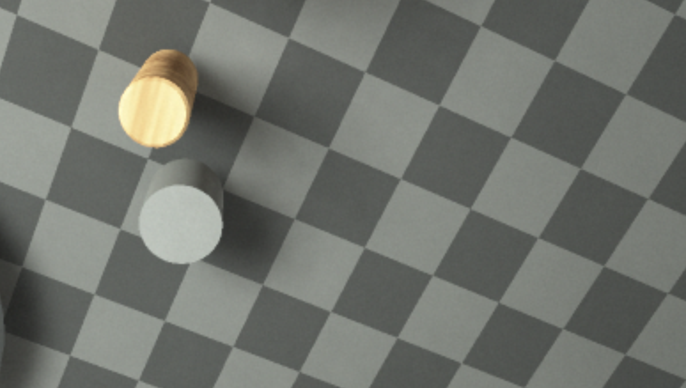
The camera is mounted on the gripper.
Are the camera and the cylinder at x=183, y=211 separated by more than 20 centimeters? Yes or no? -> yes
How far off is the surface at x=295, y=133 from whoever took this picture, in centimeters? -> 30.4 centimeters
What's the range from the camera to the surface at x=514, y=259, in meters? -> 0.331 meters
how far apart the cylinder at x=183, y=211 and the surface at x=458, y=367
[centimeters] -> 14.3 centimeters
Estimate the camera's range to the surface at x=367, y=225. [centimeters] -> 31.8 centimeters
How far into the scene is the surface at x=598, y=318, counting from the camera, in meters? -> 0.344 meters
